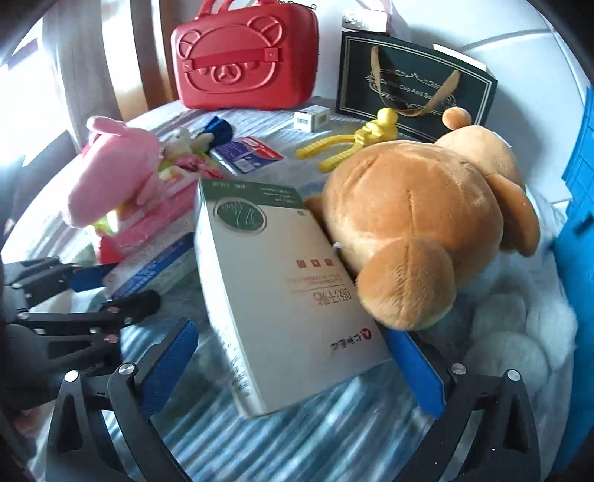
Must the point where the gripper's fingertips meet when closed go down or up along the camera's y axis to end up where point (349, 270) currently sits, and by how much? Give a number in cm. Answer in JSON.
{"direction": "up", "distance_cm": 2.6}

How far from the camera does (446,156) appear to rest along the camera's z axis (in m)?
0.093

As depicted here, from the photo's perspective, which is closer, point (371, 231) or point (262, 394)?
point (262, 394)

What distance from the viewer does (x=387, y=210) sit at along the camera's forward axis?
9.3 cm

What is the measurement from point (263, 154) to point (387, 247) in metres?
0.177

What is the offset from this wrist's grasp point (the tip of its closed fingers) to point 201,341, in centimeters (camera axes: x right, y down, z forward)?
(-6.2, 2.3, 0.7)

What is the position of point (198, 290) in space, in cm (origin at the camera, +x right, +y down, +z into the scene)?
(-7.1, 2.9, 16.0)

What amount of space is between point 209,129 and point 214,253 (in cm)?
23.0

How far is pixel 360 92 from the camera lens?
333mm

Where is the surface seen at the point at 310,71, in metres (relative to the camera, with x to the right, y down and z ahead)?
(0.033, -0.331, 0.322)

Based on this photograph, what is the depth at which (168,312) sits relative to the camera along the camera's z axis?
0.148m

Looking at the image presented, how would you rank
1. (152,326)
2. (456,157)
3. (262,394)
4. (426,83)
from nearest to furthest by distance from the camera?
(262,394) < (456,157) < (152,326) < (426,83)

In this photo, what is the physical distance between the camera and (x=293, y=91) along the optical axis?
1.097ft

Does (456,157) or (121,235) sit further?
(121,235)

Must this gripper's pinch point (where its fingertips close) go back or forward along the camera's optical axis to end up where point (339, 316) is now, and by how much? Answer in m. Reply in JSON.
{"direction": "back", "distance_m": 0.027}

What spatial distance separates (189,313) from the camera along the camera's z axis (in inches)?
5.84

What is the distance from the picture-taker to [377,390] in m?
0.115

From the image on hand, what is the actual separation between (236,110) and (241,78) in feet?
0.278

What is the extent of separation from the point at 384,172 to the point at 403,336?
76 mm

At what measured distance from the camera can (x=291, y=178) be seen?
0.791 ft

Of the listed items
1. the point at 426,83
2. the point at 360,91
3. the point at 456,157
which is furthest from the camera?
the point at 360,91

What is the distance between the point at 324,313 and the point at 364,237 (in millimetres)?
39

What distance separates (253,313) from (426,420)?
5.17 inches

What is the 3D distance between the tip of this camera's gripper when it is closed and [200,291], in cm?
7.6

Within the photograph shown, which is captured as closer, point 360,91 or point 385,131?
point 385,131

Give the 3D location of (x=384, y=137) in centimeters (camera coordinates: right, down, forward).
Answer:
(14.1, -17.6, 29.8)

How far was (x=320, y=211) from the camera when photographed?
0.153 meters
